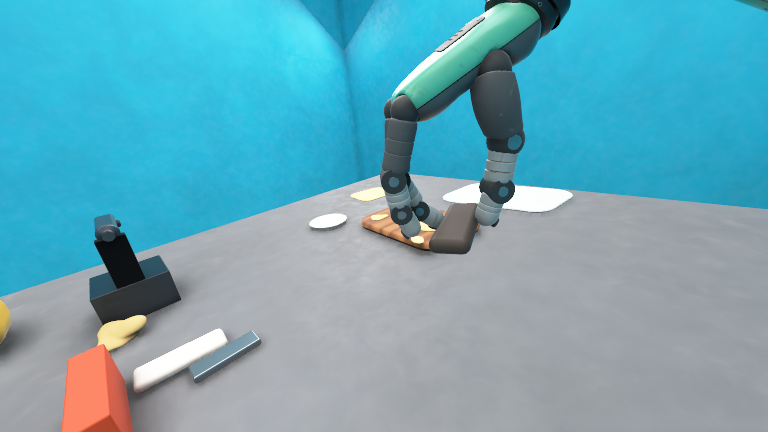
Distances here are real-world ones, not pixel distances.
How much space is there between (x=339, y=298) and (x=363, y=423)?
206 mm

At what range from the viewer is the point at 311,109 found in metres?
2.67

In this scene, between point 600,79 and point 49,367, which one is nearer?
point 49,367

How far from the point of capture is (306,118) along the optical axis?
2.66 meters

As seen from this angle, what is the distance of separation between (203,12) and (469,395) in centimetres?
266.4

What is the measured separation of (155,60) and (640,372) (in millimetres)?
2595

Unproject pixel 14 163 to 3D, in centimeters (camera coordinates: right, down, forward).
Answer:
(-195.3, -27.7, 154.2)

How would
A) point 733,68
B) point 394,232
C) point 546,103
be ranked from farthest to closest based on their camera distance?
point 546,103 → point 733,68 → point 394,232

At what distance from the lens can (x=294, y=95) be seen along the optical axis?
2.54 metres

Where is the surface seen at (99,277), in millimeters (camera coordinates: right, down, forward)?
(-480, 104, 493)

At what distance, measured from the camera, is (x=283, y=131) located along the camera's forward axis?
252.8cm

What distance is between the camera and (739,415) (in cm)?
24.6

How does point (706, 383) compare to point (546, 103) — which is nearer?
point (706, 383)

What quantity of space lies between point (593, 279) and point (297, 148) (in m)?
2.57

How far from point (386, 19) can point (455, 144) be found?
116.4 centimetres

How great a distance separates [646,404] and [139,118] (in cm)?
252.7

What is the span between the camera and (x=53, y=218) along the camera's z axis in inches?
65.91

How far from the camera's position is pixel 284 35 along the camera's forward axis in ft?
7.86

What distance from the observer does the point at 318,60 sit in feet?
8.66

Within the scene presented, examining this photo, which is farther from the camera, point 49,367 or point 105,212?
point 105,212

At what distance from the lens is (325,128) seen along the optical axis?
9.225 ft

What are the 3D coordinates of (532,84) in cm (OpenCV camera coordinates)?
(90.3, -80.0, 177.6)

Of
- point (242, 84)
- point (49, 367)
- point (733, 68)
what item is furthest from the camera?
point (242, 84)
